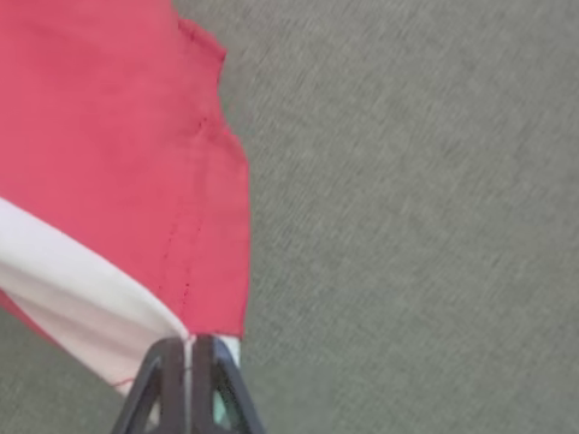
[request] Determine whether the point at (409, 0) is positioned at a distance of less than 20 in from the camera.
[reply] yes
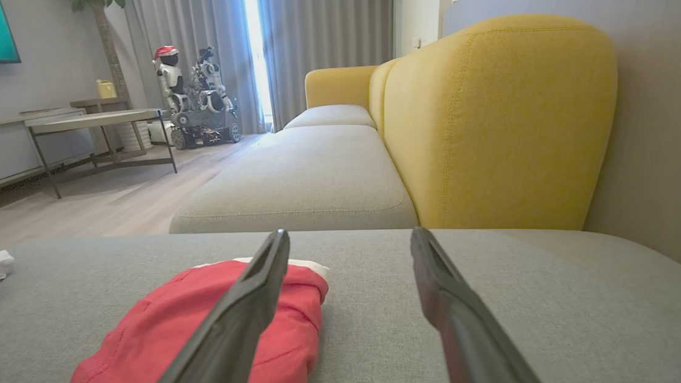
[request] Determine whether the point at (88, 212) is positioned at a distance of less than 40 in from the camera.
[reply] no
